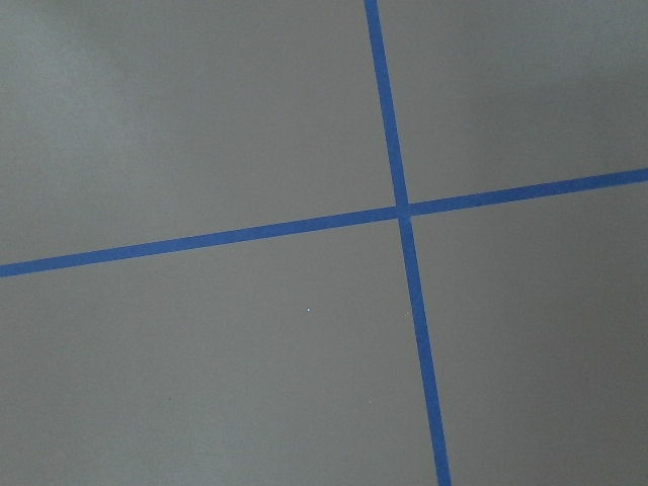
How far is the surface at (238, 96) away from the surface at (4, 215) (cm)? It's about 22.6 centimetres.
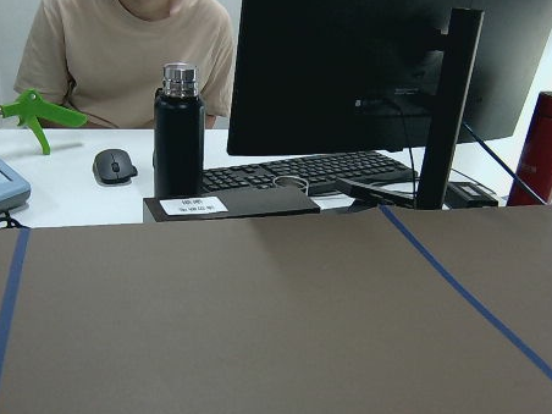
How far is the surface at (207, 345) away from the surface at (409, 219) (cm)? It's about 34.4 centimetres.
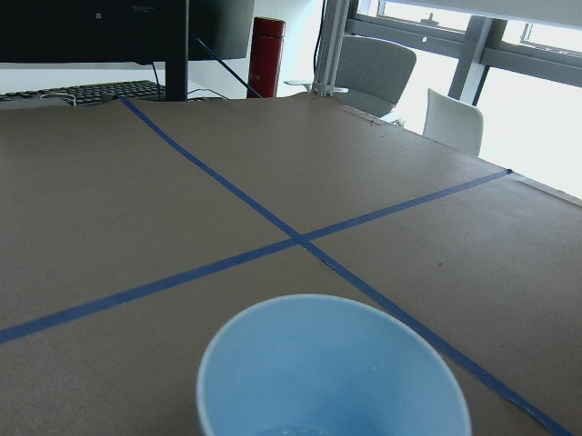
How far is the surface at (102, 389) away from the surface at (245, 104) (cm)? It's about 58.4 centimetres.
